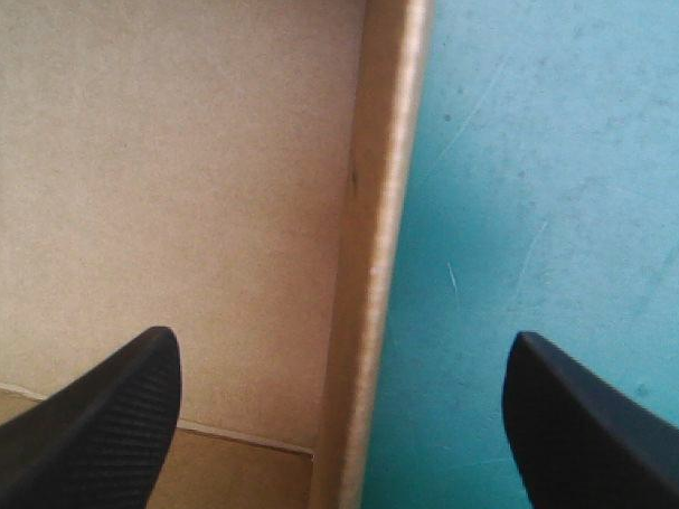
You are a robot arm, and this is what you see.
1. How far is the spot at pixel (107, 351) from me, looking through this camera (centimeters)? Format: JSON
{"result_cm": 22.0}
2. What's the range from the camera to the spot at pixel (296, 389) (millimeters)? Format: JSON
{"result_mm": 214}
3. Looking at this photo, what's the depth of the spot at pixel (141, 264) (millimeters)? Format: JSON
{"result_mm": 210}
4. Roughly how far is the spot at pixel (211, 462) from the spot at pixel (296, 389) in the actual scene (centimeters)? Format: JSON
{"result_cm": 4.0}
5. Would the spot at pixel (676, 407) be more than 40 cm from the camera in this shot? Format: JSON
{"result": false}
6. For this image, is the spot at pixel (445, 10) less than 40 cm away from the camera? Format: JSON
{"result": true}
